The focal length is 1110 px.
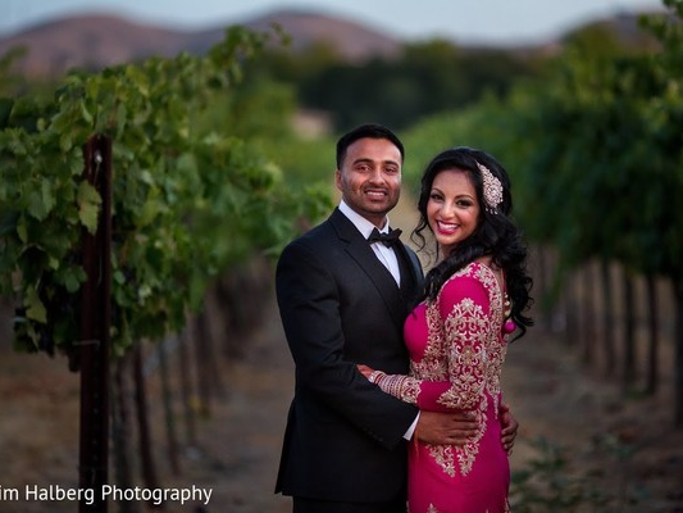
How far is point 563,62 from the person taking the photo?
16563 mm

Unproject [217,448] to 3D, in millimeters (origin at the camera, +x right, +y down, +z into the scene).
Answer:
(-1378, 2125, 12295)

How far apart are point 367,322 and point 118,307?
6.56ft

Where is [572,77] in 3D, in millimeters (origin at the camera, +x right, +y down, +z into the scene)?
(3238, -2510, 15494)

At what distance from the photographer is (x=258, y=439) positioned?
42.0 ft

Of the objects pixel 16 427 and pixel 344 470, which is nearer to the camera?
pixel 344 470

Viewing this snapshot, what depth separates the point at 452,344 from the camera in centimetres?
400

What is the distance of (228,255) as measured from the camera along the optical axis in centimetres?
1440

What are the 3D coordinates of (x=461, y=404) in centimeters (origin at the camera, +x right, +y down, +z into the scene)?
(44, 54, 405)

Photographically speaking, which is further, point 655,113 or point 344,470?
point 655,113

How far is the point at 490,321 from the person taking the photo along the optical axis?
406 centimetres

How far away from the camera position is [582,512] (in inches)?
298

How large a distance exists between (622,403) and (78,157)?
958 cm

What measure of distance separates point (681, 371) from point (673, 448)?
0.77 m

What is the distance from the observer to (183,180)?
6.62m

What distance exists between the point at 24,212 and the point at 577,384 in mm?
11103

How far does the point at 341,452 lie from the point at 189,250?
94.7 inches

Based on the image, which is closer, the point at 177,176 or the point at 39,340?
the point at 39,340

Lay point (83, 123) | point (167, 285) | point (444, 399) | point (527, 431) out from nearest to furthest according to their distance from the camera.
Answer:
point (444, 399) → point (83, 123) → point (167, 285) → point (527, 431)

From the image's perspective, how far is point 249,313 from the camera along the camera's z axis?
2223cm

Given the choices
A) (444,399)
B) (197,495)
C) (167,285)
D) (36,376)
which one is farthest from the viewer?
(36,376)

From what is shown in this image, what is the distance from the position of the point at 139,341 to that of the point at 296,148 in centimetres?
1958

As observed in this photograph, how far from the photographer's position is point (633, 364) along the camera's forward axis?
13886mm
